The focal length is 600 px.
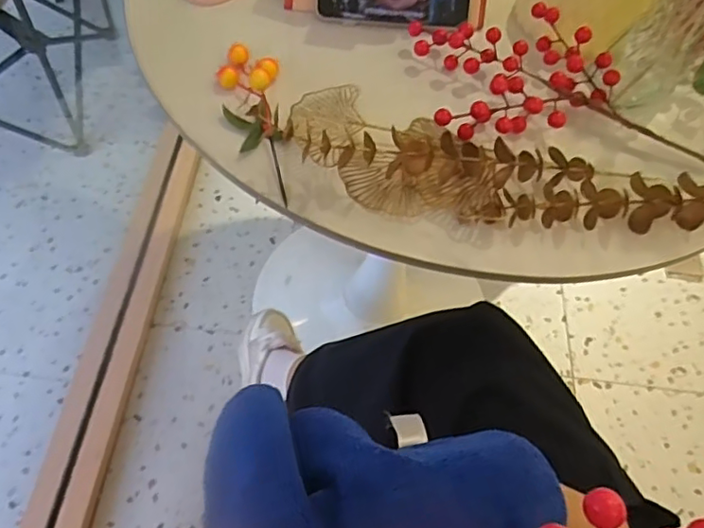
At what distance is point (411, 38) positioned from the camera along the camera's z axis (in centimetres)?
57.4

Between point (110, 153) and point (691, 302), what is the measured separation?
1339mm

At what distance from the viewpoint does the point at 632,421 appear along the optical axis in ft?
3.866

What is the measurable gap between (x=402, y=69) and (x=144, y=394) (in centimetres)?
76.8

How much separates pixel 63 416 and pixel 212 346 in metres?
0.279

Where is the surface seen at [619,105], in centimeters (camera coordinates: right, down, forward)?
(24.9, -14.9, 56.9)

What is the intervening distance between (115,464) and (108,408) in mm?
93

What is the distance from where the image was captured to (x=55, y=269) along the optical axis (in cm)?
119.9

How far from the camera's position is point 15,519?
3.107 feet

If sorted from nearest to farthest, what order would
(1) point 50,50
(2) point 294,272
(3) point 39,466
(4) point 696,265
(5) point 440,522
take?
(5) point 440,522 < (3) point 39,466 < (2) point 294,272 < (4) point 696,265 < (1) point 50,50

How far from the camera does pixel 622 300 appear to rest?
1.270 m

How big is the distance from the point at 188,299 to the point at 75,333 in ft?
0.731

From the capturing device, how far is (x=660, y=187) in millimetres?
490

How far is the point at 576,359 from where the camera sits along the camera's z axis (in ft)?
4.059

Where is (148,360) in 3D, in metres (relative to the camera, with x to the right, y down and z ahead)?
(-0.377, 0.178, 1.092)

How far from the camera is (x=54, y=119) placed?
4.705ft

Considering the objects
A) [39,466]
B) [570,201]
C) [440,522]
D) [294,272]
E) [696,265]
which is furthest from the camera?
[696,265]

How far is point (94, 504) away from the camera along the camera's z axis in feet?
3.103

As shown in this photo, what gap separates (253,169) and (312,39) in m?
0.170

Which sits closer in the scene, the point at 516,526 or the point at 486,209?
the point at 516,526

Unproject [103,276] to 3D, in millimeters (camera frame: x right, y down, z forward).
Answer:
(-510, 26, 1208)

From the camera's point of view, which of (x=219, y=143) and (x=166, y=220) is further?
(x=166, y=220)

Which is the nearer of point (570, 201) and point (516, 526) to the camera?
point (516, 526)
